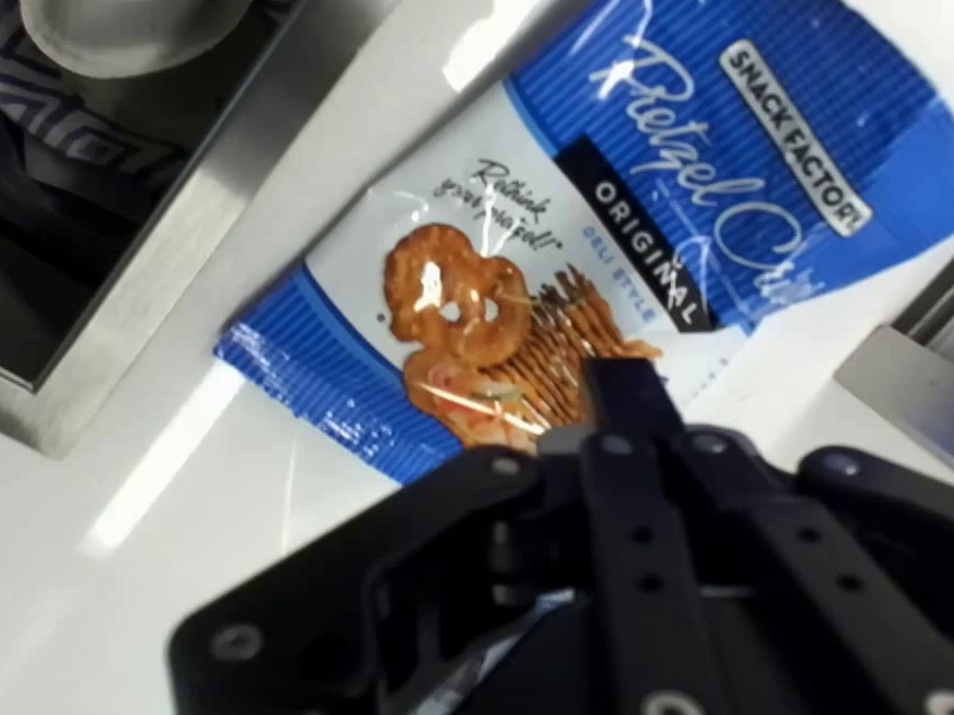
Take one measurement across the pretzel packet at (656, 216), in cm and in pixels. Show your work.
True size ~ 17.3 cm
Edge pixels: (368, 462), (875, 30)
Apparent size = sqrt((875 - 368)**2 + (462 - 30)**2) = 666 px
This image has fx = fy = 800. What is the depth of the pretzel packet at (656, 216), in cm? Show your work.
Distance = focal length * true size / apparent size = 800 * 17.3 / 666 = 20.8 cm
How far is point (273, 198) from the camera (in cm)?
21.9
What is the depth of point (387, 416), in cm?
23.2
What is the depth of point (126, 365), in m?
0.23
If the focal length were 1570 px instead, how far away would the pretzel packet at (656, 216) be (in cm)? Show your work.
Distance = focal length * true size / apparent size = 1570 * 17.3 / 666 = 40.8 cm
